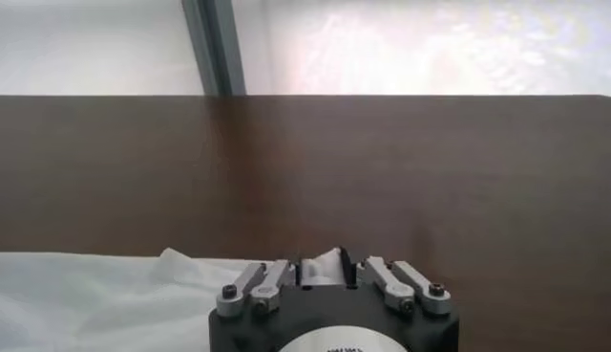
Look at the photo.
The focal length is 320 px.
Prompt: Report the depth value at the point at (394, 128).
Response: Roughly 0.438 meters.

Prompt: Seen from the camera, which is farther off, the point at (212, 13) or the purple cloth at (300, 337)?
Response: No purple cloth in view.

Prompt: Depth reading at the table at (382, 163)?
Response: Roughly 0.377 meters.

